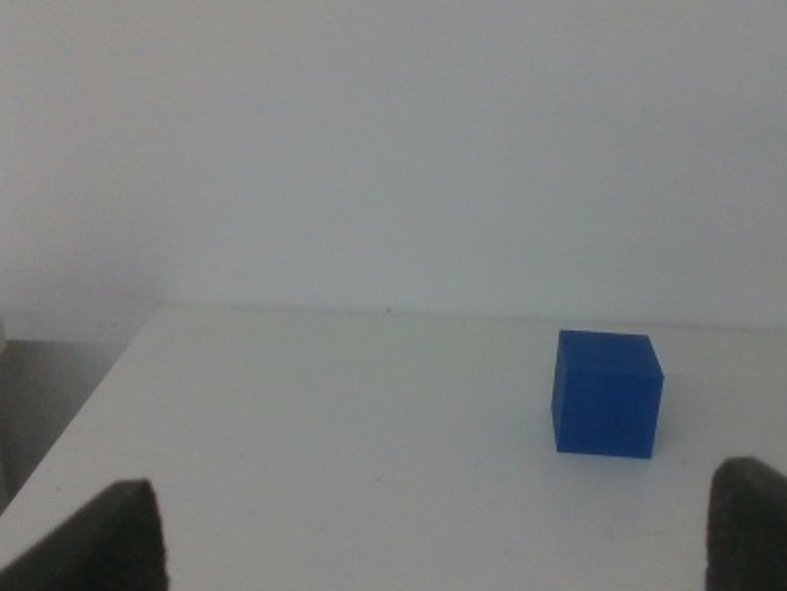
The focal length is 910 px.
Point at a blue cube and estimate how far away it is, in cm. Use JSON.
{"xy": [609, 379], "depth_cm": 47.8}
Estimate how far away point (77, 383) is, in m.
0.711
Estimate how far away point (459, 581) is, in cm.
40.3
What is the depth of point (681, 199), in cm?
62.1
